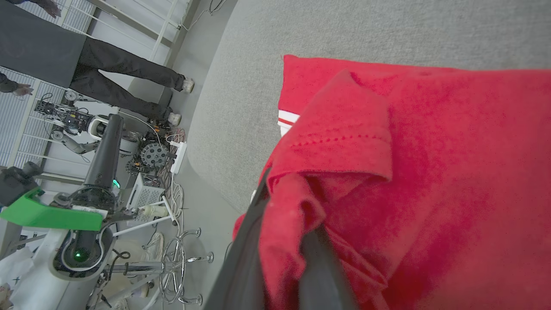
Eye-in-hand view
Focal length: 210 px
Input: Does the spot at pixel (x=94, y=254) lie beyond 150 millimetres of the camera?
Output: Yes
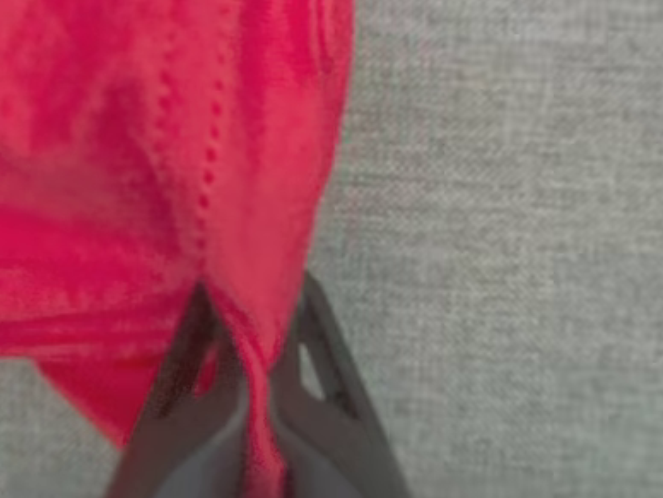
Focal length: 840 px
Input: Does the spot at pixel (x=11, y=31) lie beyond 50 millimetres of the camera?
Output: Yes
